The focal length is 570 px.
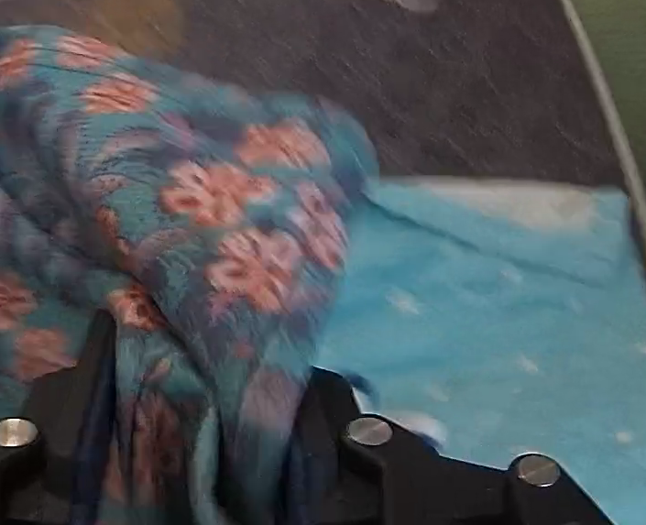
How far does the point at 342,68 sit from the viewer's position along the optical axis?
0.747 metres

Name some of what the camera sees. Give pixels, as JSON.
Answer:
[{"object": "garment", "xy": [51, 180]}]

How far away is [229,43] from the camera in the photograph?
77.7cm

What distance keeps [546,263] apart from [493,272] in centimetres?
6.8

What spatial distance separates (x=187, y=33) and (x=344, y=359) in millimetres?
554

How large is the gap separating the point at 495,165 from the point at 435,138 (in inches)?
3.33

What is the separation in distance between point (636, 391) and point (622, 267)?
0.194 metres

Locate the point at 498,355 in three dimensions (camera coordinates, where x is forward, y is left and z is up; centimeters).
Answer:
(53.5, -17.5, -9.3)

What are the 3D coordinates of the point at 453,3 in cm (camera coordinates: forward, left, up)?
(75.7, -20.7, 36.6)

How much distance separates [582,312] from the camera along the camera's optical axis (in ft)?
1.908

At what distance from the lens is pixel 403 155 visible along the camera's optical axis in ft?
2.309

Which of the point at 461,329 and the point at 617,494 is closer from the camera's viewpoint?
the point at 617,494

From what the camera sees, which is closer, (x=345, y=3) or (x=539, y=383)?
(x=539, y=383)

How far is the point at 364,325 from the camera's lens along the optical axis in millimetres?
570

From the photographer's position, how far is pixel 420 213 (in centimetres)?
64.3

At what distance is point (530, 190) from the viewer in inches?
25.46

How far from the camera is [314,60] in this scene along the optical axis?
0.754m
